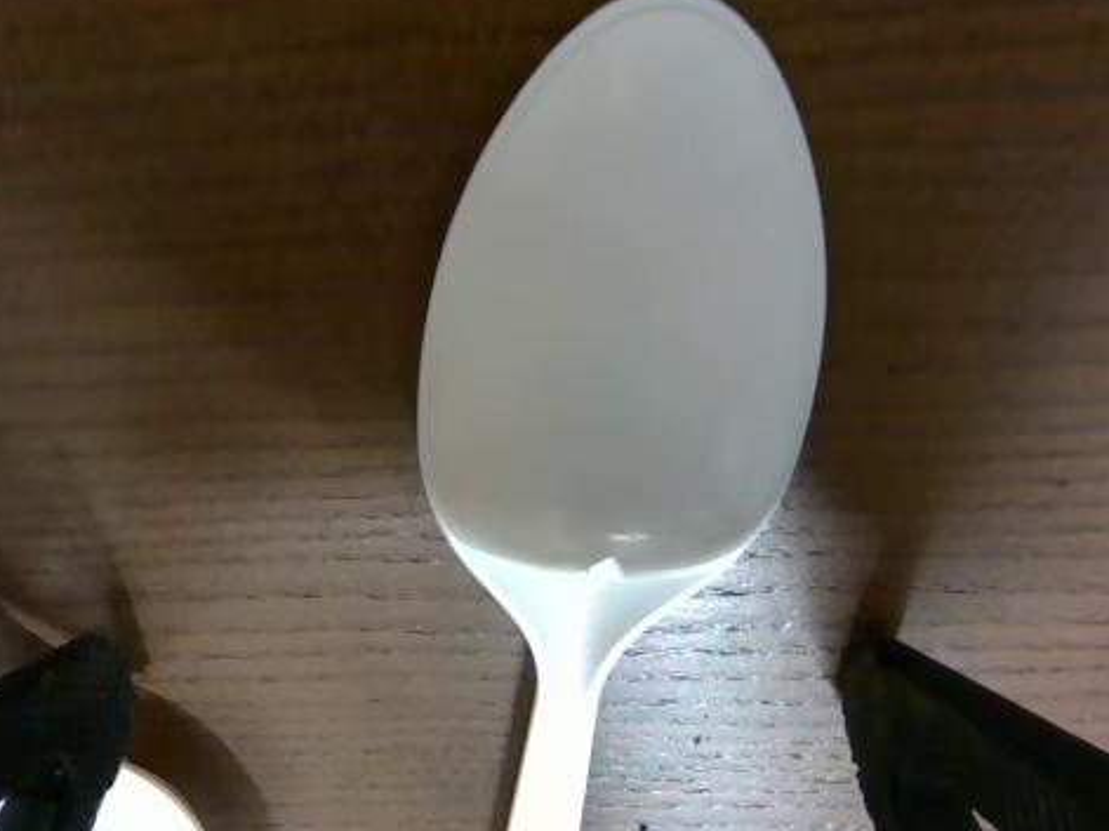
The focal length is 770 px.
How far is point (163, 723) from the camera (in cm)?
10.7
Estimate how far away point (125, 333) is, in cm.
7.6
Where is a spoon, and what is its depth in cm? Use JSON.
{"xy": [627, 311], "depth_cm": 6.9}
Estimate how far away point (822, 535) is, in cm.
8.6
